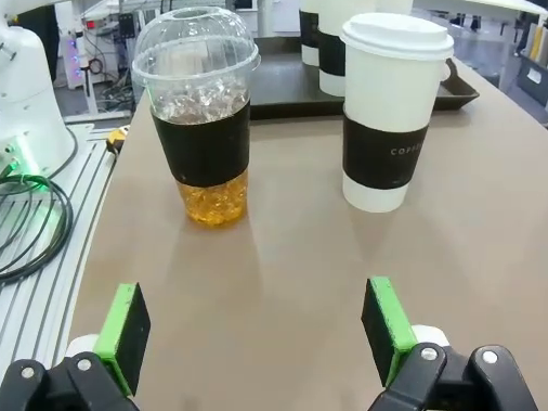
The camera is 23.8 centimeters above the work surface.
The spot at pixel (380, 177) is 4.3 centimeters above the work surface.
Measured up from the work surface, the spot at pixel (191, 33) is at 16.8 centimeters.
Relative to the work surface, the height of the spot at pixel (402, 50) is 15.9 centimeters.
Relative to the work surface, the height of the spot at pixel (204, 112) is 11.6 centimeters.
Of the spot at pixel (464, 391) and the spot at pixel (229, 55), the spot at pixel (229, 55) is higher.
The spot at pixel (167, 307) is 0.0 centimeters above the work surface.
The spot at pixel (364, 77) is 13.1 centimeters above the work surface.
